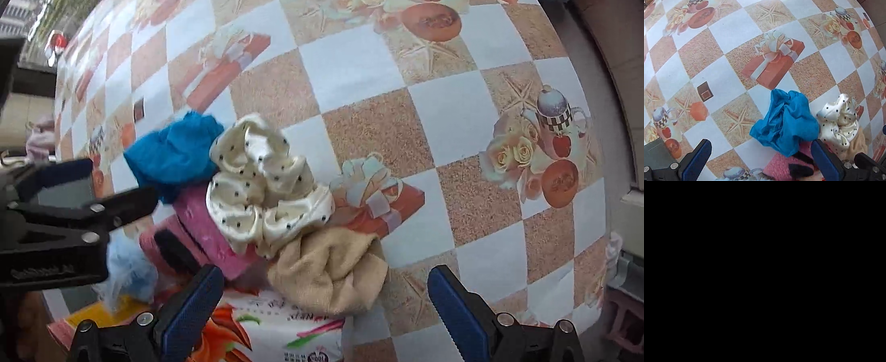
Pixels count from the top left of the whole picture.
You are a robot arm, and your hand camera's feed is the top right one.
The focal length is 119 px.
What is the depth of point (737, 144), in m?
0.173
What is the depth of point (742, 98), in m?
0.165
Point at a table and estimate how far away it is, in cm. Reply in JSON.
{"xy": [733, 32], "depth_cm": 15.1}
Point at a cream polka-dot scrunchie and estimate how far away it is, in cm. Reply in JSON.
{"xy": [840, 121], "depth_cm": 12.6}
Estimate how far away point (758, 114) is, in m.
0.169
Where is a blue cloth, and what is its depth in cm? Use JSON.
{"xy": [786, 121], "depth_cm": 10.8}
